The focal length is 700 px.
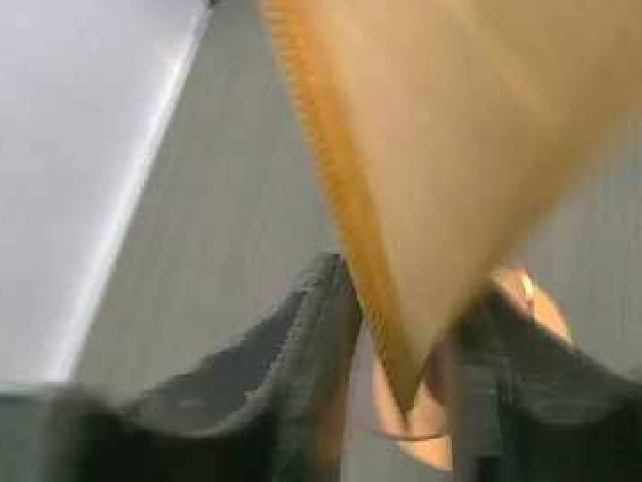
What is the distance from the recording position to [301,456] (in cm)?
8.0

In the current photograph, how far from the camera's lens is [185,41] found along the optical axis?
0.971 meters

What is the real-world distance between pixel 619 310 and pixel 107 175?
1.980 feet

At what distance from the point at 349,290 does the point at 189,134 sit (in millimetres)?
775

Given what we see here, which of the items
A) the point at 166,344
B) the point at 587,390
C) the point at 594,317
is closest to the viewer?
the point at 587,390

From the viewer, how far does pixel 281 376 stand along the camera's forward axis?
3.38 inches

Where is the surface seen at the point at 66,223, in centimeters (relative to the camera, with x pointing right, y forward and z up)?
(-27.7, 81.1, 2.1)

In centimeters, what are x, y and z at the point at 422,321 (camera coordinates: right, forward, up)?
(1.9, 12.7, -1.4)

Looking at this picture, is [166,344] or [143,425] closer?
[143,425]

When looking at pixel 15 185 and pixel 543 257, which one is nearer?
pixel 543 257

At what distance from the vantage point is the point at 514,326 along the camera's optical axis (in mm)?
100

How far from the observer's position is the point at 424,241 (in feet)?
0.401

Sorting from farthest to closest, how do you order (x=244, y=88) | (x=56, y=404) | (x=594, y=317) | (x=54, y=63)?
(x=244, y=88) → (x=54, y=63) → (x=594, y=317) → (x=56, y=404)

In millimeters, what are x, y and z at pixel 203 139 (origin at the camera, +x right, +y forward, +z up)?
(-138, 853, 122)

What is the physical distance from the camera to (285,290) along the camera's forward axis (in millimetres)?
682

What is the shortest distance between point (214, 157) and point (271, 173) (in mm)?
94

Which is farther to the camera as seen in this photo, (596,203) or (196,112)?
(196,112)

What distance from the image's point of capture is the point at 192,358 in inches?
27.58

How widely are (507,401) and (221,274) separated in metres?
0.671

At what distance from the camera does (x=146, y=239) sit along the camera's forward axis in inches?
32.20

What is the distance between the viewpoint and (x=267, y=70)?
85.7 cm

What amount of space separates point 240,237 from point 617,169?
383 mm
